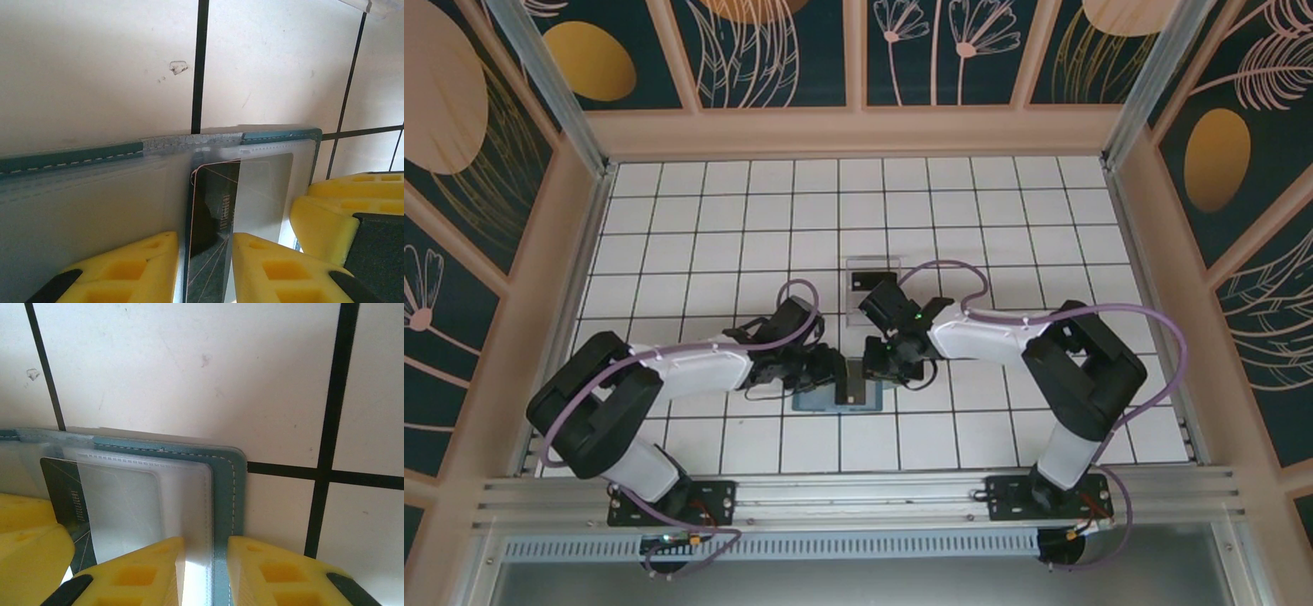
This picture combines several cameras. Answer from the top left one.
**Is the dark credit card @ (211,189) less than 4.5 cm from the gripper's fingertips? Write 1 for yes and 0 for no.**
1

